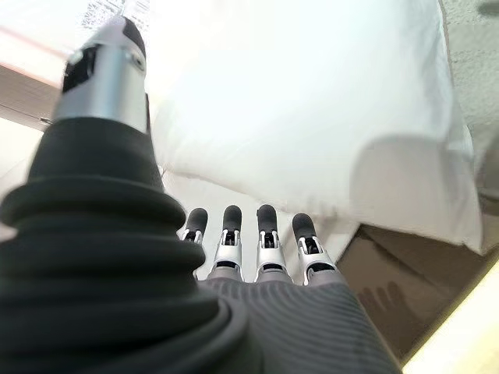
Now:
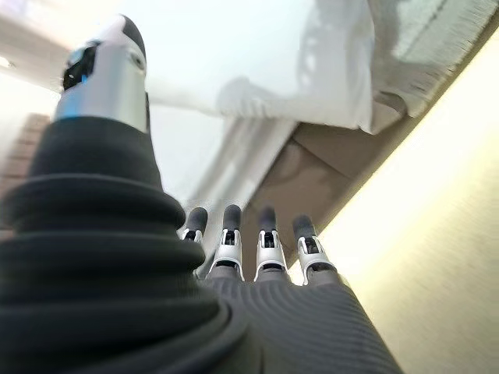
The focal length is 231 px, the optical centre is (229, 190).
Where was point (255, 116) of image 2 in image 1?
[319, 214]
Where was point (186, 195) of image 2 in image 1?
hidden
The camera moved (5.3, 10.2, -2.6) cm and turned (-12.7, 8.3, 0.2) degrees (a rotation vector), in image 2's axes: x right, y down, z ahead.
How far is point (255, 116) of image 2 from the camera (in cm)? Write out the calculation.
In image 1: (319, 214)
Lens distortion: small
With the camera's turn undone = (319, 214) rotated by (12.7, -8.3, -0.2) degrees = (282, 162)
Parallax in y = 162 - 116 = 46 px
Pixels from centre = 162 - 190 = -28 px
Depth = (focal length * move down - pixels from centre * move ahead) / parallax = (231 * 10.2 - (-28) * (-2.6)) / 46 = (2356.2 - 72.8) / 46 = 2283.4 / 46 = 49.6 cm
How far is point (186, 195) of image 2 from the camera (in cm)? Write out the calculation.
In image 1: hidden, so can't triangulate
Estimated depth ~ 58.0 cm
